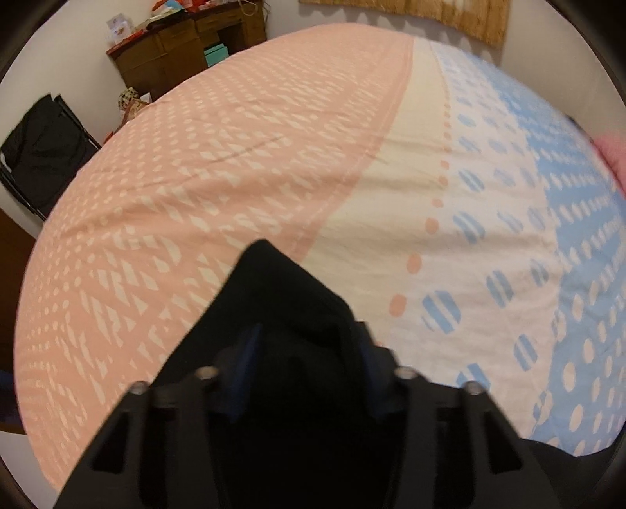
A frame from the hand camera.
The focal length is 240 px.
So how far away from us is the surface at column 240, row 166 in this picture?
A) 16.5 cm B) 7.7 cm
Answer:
A) 16.5 cm
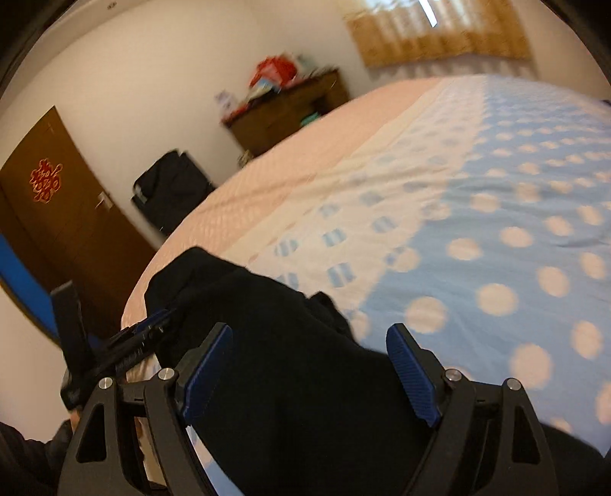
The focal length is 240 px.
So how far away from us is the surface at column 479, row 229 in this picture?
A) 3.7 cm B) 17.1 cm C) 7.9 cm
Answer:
B) 17.1 cm
